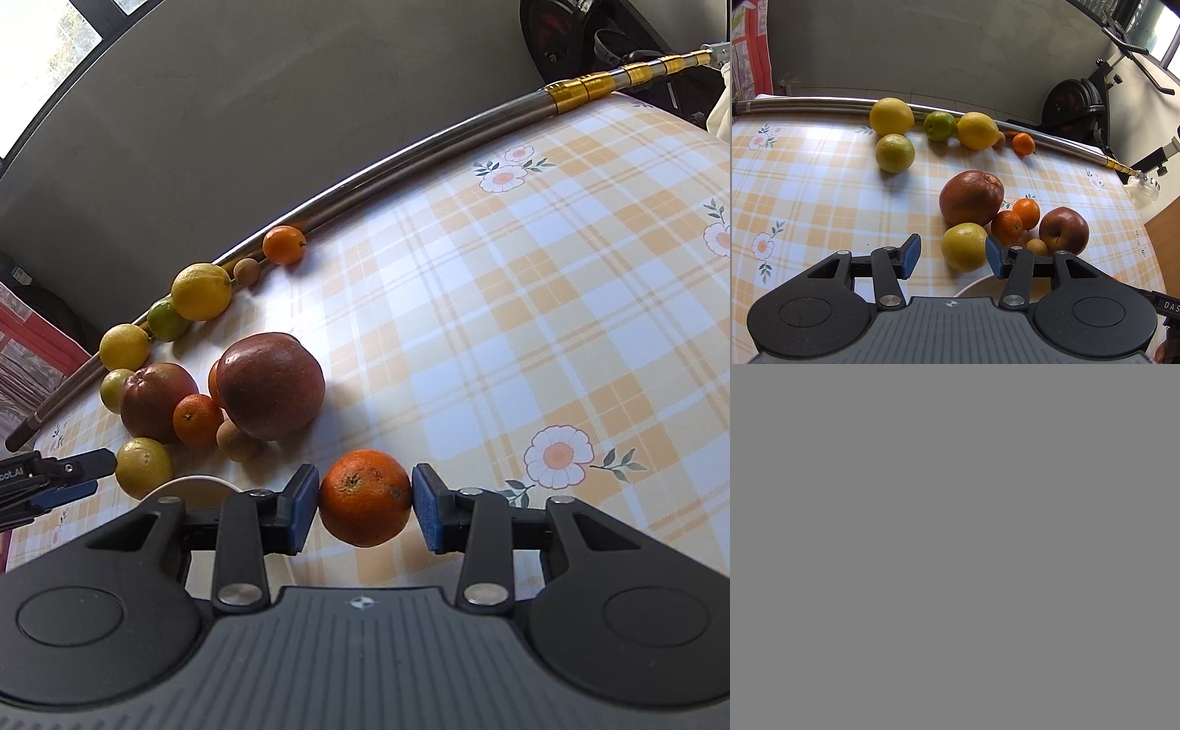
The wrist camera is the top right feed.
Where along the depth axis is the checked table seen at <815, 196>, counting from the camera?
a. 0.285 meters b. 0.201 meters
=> b
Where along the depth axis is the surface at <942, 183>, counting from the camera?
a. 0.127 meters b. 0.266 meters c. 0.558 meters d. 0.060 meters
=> b
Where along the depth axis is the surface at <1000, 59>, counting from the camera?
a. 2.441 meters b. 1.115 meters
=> b
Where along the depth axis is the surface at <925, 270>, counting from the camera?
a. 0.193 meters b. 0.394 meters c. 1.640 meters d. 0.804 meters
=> a
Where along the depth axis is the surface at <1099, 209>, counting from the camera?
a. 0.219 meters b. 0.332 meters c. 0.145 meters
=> b
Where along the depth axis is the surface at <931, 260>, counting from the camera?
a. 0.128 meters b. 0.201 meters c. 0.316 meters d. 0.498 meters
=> b
